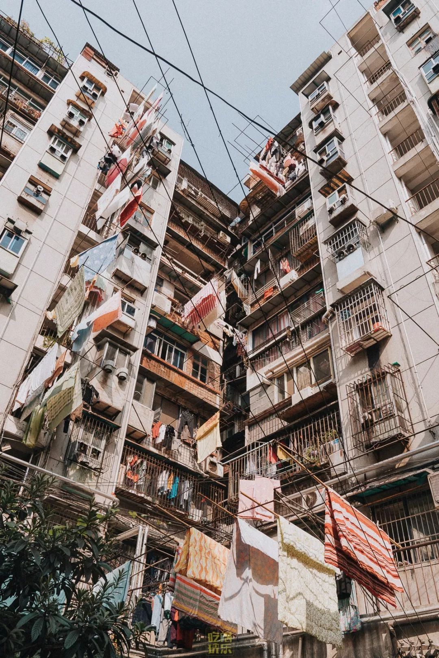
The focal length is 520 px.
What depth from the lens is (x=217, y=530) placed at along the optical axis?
568 inches

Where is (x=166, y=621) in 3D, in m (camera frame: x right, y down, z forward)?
(-1.44, 7.96, 14.11)

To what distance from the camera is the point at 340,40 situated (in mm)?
27500

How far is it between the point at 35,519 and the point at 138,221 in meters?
17.5

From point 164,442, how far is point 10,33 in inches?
931

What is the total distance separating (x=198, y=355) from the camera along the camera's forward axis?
24.2 meters

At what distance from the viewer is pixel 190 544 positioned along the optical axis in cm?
1167

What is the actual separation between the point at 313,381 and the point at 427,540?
25.0 feet

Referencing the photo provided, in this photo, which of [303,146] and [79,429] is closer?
[79,429]

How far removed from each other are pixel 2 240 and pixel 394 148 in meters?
15.7

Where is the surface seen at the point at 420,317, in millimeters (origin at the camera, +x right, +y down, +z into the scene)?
(5801, -346, 14961)

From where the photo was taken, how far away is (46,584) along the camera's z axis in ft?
25.8

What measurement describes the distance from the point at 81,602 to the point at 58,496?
5.72 metres

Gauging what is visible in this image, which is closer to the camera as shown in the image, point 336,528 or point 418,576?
point 336,528

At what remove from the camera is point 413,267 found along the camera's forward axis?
16.2m

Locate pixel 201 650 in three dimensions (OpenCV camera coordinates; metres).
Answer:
(-0.49, 8.48, 13.66)

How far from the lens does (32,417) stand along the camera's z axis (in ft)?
50.1

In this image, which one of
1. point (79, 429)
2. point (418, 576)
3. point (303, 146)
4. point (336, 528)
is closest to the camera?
point (336, 528)

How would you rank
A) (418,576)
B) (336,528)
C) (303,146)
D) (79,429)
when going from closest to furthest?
1. (336,528)
2. (418,576)
3. (79,429)
4. (303,146)

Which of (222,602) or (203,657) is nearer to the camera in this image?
(222,602)

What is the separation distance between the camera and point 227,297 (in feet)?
92.3

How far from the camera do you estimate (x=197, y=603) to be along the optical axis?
11750mm

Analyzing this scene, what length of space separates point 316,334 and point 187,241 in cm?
1044
